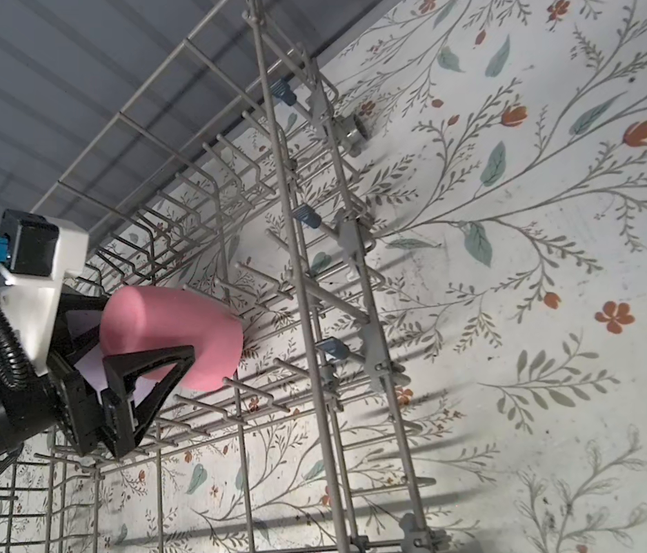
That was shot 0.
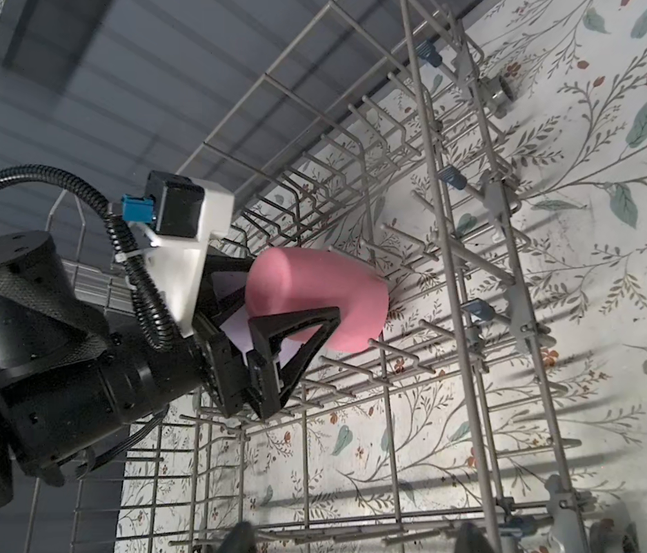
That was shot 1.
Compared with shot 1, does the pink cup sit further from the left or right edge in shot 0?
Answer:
right
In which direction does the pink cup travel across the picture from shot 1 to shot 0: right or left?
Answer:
left
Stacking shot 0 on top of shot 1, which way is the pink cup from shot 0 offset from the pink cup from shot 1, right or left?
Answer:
left
